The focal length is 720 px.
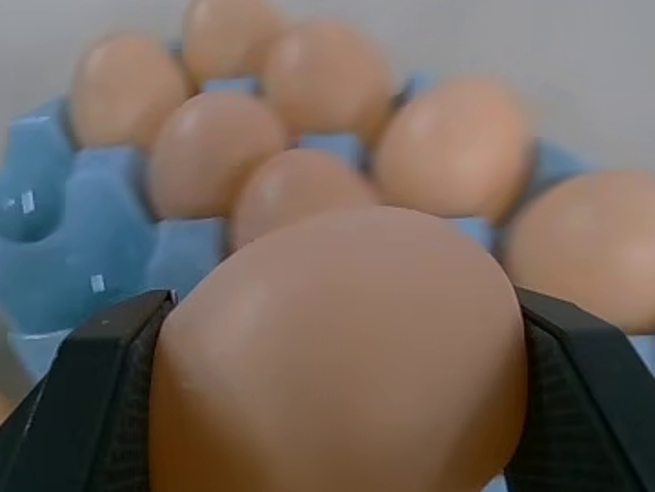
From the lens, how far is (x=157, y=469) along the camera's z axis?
0.260ft

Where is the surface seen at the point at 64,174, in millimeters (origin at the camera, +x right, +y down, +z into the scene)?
(-87, -24, 234)

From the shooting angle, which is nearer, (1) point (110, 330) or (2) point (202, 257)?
(1) point (110, 330)

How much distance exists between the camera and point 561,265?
0.585 ft

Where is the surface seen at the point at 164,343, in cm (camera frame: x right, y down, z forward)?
(-2.0, 1.2, 8.5)

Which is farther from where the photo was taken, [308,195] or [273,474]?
[308,195]

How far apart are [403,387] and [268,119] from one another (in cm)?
14.0

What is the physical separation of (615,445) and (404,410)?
0.02m

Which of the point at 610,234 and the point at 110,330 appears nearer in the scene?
the point at 110,330

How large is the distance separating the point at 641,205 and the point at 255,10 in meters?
0.15

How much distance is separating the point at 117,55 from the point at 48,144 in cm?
3.8

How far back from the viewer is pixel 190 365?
81mm

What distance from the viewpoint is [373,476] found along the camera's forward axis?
7.7cm

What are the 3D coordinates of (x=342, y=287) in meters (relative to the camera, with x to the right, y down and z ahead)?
(0.002, 0.005, 0.082)

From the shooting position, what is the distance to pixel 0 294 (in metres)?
0.19

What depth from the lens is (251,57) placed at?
250 mm

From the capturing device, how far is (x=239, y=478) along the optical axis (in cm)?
7.7

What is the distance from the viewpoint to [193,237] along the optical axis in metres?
0.19

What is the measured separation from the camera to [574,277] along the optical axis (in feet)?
0.57

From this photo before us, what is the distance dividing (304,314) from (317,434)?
0.01m

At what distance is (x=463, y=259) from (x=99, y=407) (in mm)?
46
